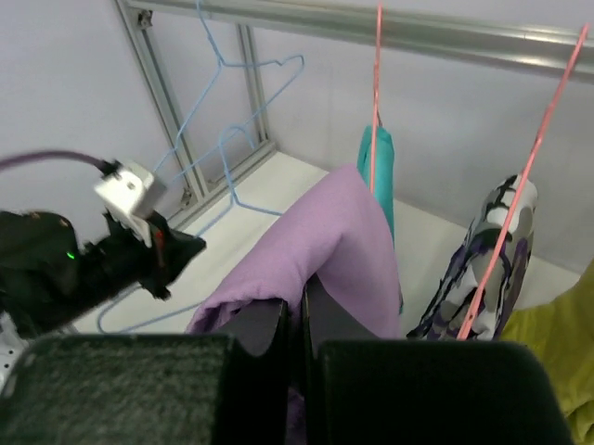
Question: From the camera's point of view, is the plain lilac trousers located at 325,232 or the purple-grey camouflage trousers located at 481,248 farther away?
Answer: The more distant is the purple-grey camouflage trousers.

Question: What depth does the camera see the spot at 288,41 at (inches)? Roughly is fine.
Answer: The depth is 34 inches.

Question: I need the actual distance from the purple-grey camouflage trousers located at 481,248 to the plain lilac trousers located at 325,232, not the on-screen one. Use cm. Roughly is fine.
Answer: Around 34 centimeters, point to point.

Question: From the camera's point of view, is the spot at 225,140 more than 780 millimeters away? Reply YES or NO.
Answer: YES.

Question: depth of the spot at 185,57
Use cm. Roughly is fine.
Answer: Around 82 centimeters.

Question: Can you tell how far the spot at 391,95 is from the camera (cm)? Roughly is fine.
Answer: That's 77 centimeters.

